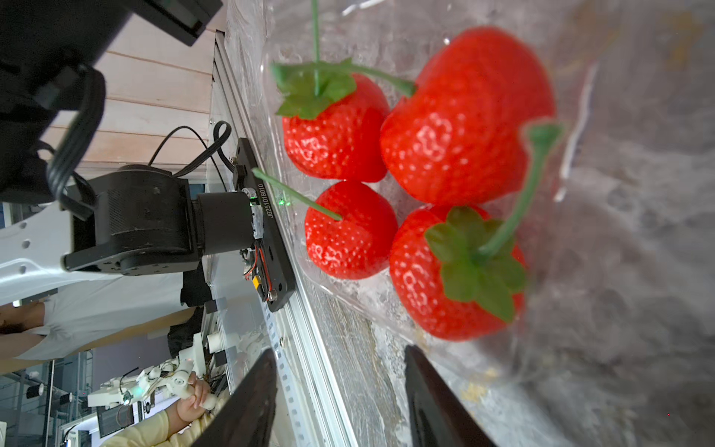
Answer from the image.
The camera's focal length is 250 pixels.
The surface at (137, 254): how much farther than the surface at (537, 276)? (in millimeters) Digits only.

99

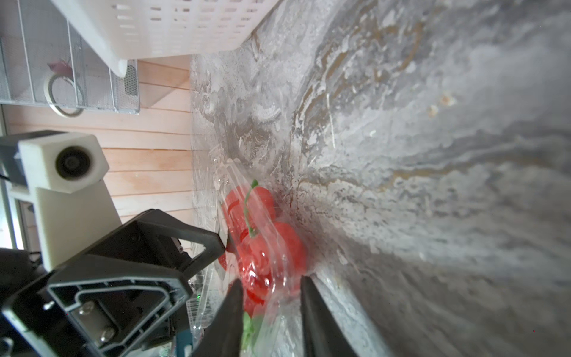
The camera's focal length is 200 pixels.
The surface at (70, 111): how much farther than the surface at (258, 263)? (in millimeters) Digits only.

403

